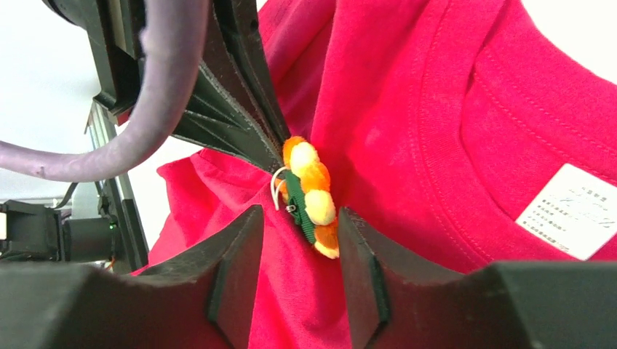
Whether the white label located at column 568, row 216 is to the gripper's right. Reply YES or NO.
YES
Is the red cloth located at column 444, row 108 sitting left or right of the fingertips?
Right
Along the approach axis only, how far from the fingertips to the red cloth located at column 444, row 108? (Unit: centimetres)
3.5 centimetres
